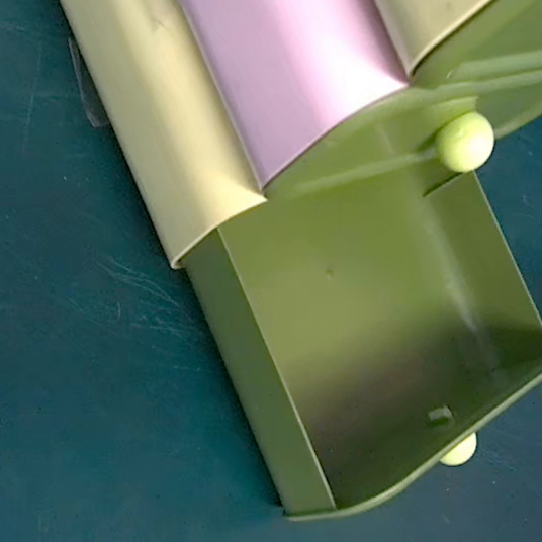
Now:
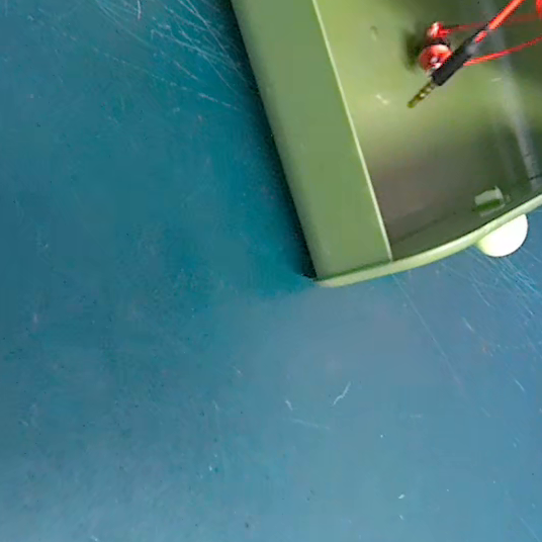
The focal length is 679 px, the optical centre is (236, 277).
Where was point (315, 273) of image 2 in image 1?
[284, 507]
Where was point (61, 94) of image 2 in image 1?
[55, 398]
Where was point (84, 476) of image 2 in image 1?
out of view
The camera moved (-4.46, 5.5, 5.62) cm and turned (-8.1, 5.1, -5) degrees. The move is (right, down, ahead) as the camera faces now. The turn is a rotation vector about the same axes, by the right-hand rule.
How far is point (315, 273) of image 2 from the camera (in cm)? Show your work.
In image 1: (284, 507)
Lens distortion: small, but non-square pixels can throw off triangulation
Estimated depth ≈ 26.8 cm
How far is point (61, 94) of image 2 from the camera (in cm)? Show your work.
In image 1: (55, 398)
Lens distortion: small, but non-square pixels can throw off triangulation
Estimated depth ≈ 21.9 cm
